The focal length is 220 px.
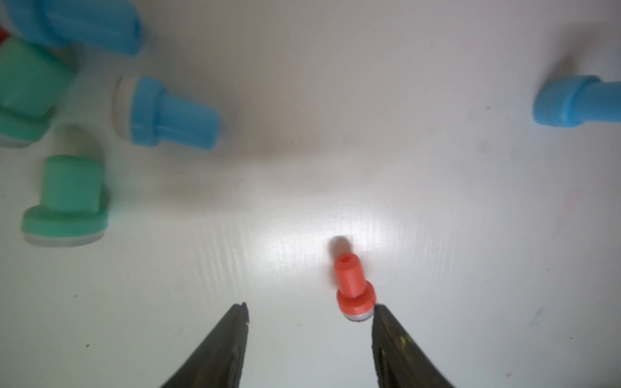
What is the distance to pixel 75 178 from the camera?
0.090 meters

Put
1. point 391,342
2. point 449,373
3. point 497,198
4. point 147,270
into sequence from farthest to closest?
point 449,373 > point 497,198 > point 147,270 > point 391,342

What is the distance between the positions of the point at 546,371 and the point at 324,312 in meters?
0.319

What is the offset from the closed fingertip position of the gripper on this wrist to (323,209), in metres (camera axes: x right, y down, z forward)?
(0.008, -0.041, 0.039)

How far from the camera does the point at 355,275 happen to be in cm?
13.7

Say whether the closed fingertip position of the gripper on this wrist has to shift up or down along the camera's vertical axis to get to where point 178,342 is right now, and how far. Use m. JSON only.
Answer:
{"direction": "down", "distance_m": 0.048}

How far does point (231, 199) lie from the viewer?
122 mm

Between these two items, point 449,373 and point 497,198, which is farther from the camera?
point 449,373

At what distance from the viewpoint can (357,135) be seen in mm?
121

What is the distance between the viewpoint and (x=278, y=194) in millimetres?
126

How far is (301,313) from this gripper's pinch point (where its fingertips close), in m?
0.075

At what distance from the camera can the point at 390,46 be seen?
0.354ft

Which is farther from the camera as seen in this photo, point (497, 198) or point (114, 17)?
point (497, 198)

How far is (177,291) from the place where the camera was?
5.41 inches

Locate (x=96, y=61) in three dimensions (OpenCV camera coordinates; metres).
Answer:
(-0.090, -0.052, 0.091)

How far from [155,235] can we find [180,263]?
0.021m

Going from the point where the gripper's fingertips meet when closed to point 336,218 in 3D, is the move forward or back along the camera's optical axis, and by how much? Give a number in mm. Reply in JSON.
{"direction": "forward", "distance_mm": 43}

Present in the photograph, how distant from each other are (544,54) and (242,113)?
0.171m

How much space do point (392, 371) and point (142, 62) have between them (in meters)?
0.151

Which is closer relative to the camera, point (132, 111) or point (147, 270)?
point (132, 111)

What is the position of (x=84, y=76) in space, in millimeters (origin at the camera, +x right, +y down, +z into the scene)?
(-96, -47, 92)

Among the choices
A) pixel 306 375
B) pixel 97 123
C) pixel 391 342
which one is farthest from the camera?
pixel 306 375

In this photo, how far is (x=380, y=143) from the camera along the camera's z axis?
125 mm

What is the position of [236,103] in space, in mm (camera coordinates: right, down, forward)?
(-35, -41, 105)

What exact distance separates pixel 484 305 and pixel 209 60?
273 millimetres

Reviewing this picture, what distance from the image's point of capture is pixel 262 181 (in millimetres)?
122

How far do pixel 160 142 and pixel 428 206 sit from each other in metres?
0.162
